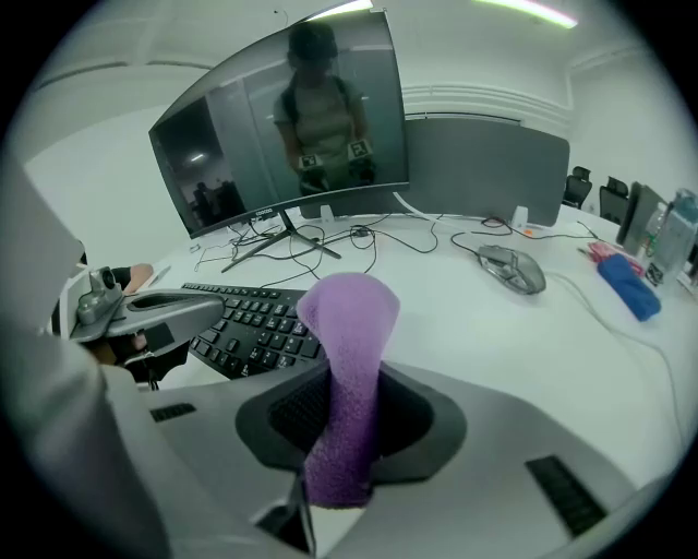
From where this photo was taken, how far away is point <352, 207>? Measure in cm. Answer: Approximately 48.9 cm.
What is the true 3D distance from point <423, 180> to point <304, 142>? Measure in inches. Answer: Approximately 11.5 in.
